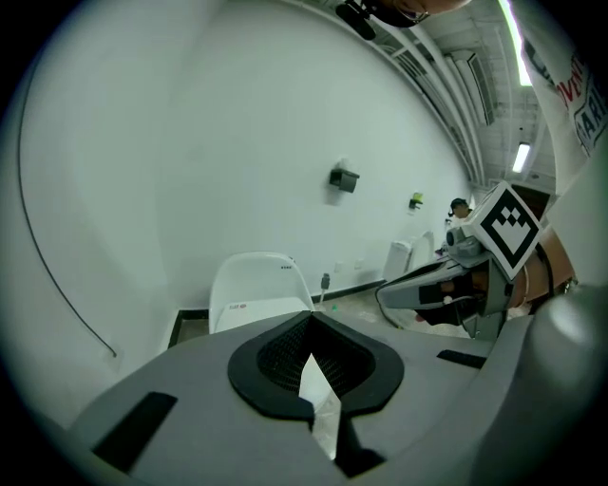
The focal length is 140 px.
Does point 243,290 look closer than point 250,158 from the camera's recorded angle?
Yes

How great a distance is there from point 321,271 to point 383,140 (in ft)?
4.19

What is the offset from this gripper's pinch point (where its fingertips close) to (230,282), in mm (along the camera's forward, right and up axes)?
(398, -307, -106)

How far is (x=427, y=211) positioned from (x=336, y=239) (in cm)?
174.2

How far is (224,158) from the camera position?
638 mm

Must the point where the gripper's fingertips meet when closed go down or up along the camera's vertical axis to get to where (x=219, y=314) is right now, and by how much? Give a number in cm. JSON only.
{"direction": "down", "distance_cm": 20.9}

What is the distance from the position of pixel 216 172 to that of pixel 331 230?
0.84 meters

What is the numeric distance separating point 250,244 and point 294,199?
390 millimetres

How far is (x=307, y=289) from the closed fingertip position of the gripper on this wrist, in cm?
53.9

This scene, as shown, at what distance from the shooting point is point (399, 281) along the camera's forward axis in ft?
0.49

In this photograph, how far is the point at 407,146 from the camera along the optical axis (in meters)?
1.18

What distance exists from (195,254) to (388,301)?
3.085 ft

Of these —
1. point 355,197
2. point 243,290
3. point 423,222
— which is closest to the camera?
point 243,290

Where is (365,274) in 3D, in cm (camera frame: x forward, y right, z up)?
(144.9, 61.6, -35.7)

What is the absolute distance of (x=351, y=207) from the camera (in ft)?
3.58

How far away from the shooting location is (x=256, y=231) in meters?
0.84

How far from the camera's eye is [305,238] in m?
1.00

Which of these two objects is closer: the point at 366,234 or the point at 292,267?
the point at 292,267

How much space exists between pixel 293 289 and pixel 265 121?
0.92 m

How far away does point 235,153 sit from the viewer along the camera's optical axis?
2.139 feet

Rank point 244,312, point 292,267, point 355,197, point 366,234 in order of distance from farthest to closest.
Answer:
point 366,234, point 355,197, point 292,267, point 244,312

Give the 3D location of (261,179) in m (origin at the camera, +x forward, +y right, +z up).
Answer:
(0.761, -0.261, 0.352)

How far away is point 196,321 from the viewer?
0.78m

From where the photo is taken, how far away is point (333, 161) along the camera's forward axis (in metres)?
0.91

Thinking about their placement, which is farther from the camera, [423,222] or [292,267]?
[423,222]

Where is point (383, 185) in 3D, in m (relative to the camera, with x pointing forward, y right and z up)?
(1.177, 0.693, 0.512)

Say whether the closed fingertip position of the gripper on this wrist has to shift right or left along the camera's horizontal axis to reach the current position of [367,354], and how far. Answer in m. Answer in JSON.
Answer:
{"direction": "right", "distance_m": 0.021}
